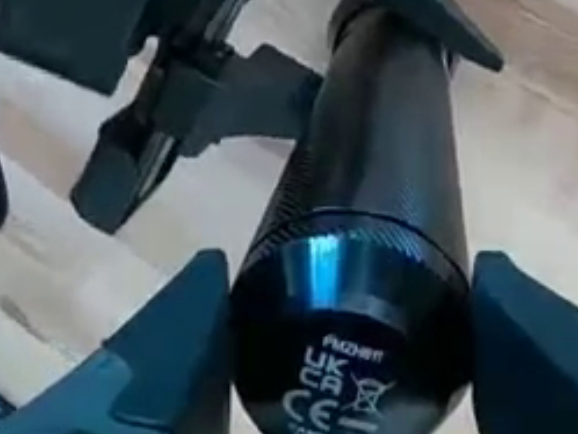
[request] Is the spot at pixel <251, 107> at less than 0.3 meters from the camera?
A. Yes
B. No
[reply] A. Yes
[request] Is the spot at pixel <31, 312> at less than 0.5 meters from the camera?
A. Yes
B. No
[reply] A. Yes
[request] Is the spot at pixel <507, 147> at less than 0.2 meters from the camera?
A. No
B. Yes
[reply] A. No
[request] Is the spot at pixel <518, 170> at less than 0.4 meters from the camera?
A. Yes
B. No
[reply] A. Yes
